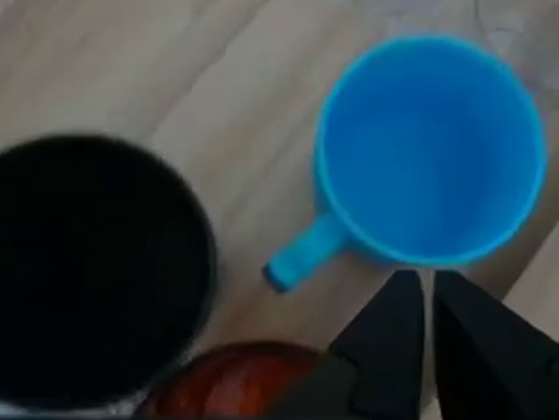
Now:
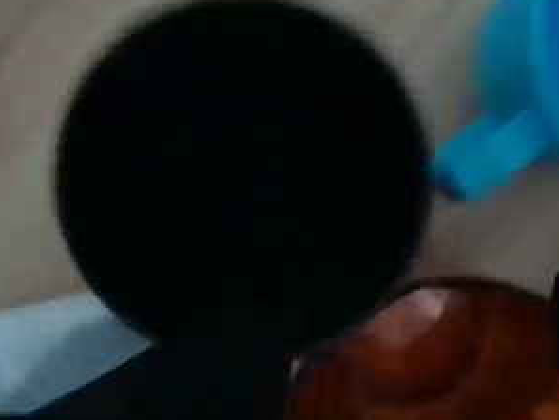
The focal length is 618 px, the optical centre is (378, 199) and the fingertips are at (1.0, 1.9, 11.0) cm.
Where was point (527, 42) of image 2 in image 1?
[316, 168]
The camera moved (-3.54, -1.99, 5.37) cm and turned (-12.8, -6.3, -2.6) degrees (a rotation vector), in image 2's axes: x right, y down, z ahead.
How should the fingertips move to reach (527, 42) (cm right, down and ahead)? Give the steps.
Same point in image 1: (316, 168)
Lens distortion: small
Without the rotation = (316, 168) rotated by (12.8, 6.3, 2.6) degrees = (388, 25)
Parallax in x = 388 - 527 = -139 px
Pixels from centre = 388 - 378 = 10 px
Depth = (focal length * move right - pixels from centre * move ahead) / parallax = (618 * (-3.54) - 10 * 5.37) / (-139) = (-2187.72 - 53.7) / (-139) = -2241.42 / (-139) = 16.1 cm
Right of the camera = (x - centre x) * depth / focal length = (527 - 378) * 16.1 / 618 = 3.9 cm
Down from the camera = (y - centre y) * depth / focal length = (42 - 199) * 16.1 / 618 = -4.1 cm
From the fingertips = (right, down, depth) - fingertips = (3.9, -4.1, 16.1) - (1.0, 1.9, 11.0) = (2.9, -6.0, 5.1) cm
Is that point where the fingertips would close? no
